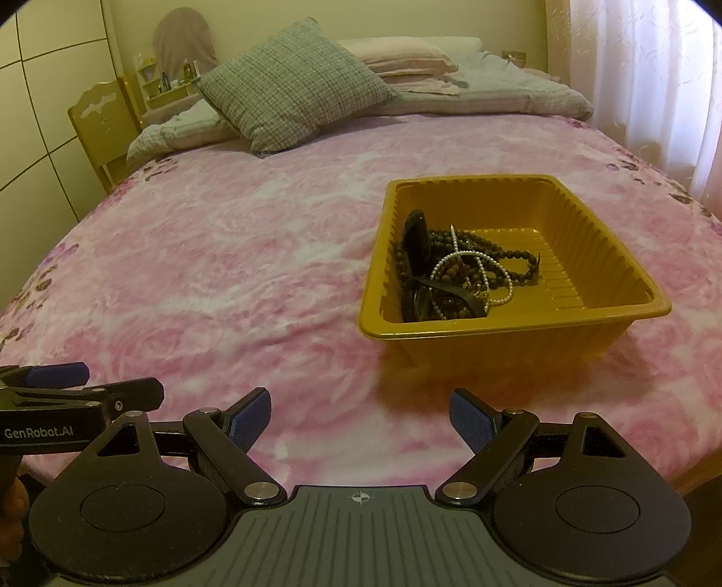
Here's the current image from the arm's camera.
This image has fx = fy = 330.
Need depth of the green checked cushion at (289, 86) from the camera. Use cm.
67.4 centimetres
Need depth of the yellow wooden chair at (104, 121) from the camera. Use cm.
99.6 centimetres
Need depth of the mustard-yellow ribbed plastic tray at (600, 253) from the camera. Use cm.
23.5 centimetres
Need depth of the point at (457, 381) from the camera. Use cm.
22.4 centimetres
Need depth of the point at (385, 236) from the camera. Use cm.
28.3 centimetres
